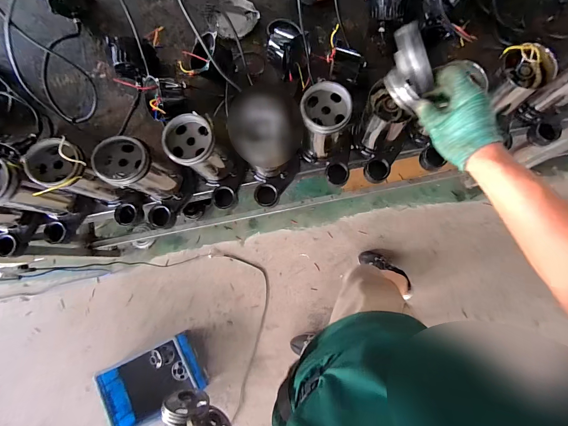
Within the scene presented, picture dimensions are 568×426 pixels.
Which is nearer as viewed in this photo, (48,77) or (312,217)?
(48,77)

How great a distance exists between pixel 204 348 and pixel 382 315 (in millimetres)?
1133

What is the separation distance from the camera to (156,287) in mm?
1502

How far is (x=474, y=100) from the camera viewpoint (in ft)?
1.214

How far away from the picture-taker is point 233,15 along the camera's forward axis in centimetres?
79.3

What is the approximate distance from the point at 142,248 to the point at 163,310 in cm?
32.5

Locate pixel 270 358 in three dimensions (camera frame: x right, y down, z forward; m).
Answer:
(-0.058, 0.674, 1.354)

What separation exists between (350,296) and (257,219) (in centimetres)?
85.8

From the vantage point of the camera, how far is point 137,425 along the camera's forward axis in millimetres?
1365

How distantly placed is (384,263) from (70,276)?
5.054ft

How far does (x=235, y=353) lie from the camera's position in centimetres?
142.5

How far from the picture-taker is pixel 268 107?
519mm

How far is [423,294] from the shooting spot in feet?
4.463

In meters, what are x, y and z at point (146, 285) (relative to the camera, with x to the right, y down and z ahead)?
(-0.683, 0.364, 1.505)

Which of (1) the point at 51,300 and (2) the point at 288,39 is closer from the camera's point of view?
(2) the point at 288,39

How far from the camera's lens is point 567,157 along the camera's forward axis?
54.33 inches

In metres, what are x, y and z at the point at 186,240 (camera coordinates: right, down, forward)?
(-0.480, 0.139, 1.494)

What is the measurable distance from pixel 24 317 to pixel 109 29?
4.685 ft

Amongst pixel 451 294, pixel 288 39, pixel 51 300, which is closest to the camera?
pixel 288 39

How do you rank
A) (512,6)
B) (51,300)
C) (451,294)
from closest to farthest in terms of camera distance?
(512,6)
(451,294)
(51,300)

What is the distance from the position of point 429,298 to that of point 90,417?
66.46 inches

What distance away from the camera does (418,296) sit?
1368mm

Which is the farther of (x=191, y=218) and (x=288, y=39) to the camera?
(x=191, y=218)
